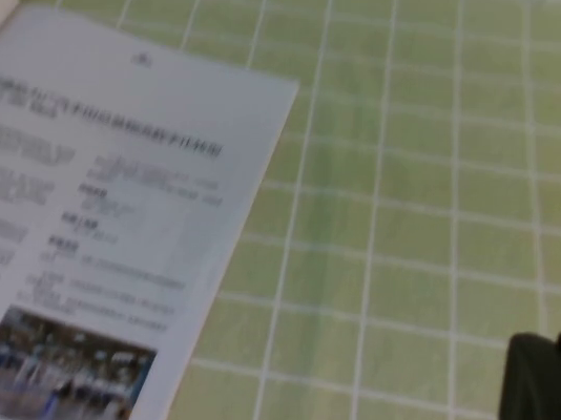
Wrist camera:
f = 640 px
Input: Along the viewing direction, how far away is the point at (x=18, y=322) (millimeters)? Leave out the unit.
Output: 339
Input: Tell me if the tablecloth seen at (x=437, y=208) is beyond 170 mm from the camera.
Output: Yep.
Input: how much further back is the point at (x=432, y=97) compared to the point at (x=447, y=298)
Answer in millimeters. Leave out the unit.
Output: 82
Input: Report the depth value at the point at (x=14, y=349). Answer in millimeters. Leave out the unit.
Output: 332
Input: If I'm looking through this camera, how far away is the point at (x=248, y=11) (millimeters)? Leave out the unit.
Output: 478
Input: What distance is there between the tablecloth seen at (x=437, y=208) and the point at (x=14, y=349) (millimeters)? Leave out the unit.
Output: 250
Input: camera to the point at (x=127, y=392) distance pls
Answer in millimeters. Leave out the unit.
Output: 323
